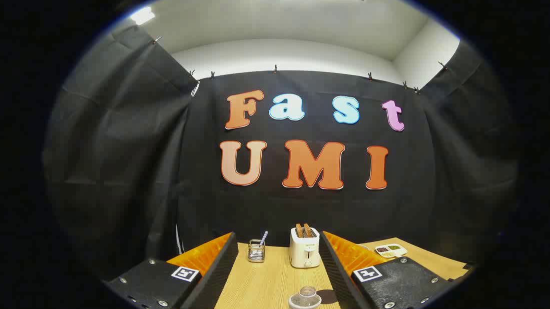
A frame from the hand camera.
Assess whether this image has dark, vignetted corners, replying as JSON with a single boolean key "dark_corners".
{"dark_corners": true}
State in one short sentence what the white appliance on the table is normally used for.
It is normally used for toasting slices of bread.
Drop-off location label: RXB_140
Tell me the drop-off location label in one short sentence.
The drop-off location label is RXB_140.
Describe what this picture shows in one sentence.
A fisheye view shows two gripper fingers over a wooden table with a white toaster and a few small items, in front of black curtains with colourful letters reading "Fast UMI".
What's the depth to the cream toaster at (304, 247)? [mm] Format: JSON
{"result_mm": 470}
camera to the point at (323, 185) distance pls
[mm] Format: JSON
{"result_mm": 831}
